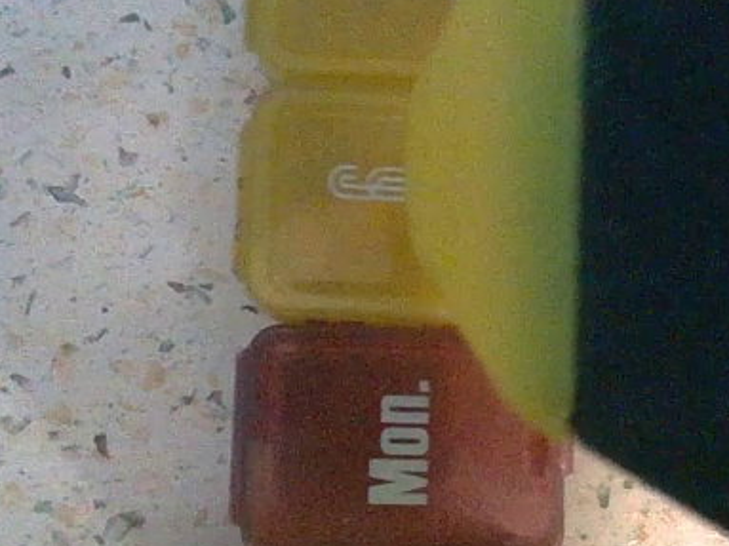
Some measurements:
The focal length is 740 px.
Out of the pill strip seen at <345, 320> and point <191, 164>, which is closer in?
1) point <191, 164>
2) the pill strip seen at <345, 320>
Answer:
2
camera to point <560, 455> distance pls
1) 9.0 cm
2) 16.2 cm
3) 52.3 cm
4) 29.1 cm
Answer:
1
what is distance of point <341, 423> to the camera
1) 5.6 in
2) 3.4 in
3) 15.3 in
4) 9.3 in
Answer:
2
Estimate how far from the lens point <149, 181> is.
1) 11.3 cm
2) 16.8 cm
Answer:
1
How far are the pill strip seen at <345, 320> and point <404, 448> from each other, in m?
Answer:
0.017 m
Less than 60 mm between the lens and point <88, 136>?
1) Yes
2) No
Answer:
2
